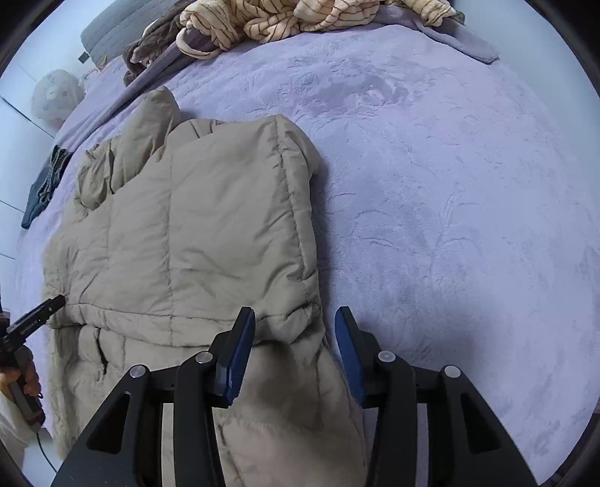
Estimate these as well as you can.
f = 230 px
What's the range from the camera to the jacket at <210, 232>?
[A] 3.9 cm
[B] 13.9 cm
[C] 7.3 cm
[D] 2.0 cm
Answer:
B
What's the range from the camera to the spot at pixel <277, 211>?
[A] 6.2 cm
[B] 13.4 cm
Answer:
B
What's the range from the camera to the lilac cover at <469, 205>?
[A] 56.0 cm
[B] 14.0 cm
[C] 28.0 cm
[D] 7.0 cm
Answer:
B
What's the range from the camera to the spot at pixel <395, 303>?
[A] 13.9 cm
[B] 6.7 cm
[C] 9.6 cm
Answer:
A
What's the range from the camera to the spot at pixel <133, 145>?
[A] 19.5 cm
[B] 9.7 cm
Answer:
A
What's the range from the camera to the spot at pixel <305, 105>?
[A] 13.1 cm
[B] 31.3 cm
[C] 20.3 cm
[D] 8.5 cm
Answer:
C
